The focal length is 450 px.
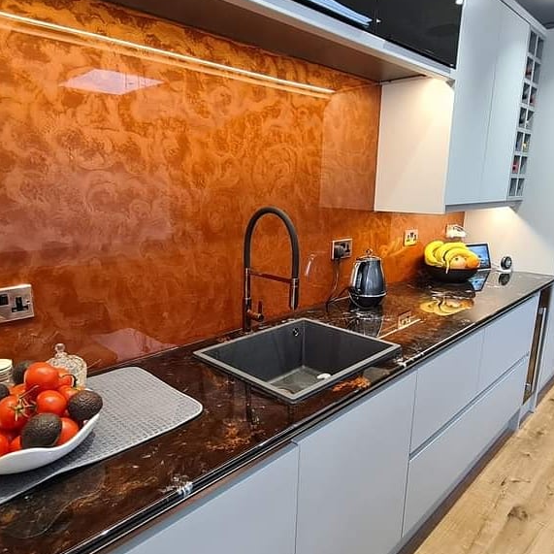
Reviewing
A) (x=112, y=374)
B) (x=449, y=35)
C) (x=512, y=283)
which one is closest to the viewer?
(x=112, y=374)

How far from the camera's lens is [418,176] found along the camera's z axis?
2.06 meters

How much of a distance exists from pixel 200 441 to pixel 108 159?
2.62 feet

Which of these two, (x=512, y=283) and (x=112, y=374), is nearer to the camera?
(x=112, y=374)

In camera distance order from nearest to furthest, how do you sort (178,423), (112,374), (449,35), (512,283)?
(178,423) → (112,374) → (449,35) → (512,283)

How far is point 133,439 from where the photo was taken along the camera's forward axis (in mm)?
947

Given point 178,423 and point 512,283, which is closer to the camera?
point 178,423

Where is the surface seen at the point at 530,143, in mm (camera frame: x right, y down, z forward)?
(1566, -828, 2757)

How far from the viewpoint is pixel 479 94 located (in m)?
2.10

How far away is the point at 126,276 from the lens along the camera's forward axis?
1.33 metres

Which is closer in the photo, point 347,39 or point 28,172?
point 28,172

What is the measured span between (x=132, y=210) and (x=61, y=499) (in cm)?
80

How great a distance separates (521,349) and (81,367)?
223cm

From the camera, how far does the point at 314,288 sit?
201cm

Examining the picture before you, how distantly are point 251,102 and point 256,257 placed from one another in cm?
56

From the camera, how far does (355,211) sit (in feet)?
7.02

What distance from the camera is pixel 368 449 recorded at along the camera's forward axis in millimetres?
1307

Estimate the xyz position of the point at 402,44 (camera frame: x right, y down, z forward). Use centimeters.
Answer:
(44, -81, 156)

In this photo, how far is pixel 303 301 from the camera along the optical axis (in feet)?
6.45

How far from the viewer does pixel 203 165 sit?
4.81 feet

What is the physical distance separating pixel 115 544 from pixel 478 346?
1603 millimetres

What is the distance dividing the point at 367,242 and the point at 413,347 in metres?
0.84

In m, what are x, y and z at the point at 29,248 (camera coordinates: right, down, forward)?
(-0.62, -0.07, 1.12)
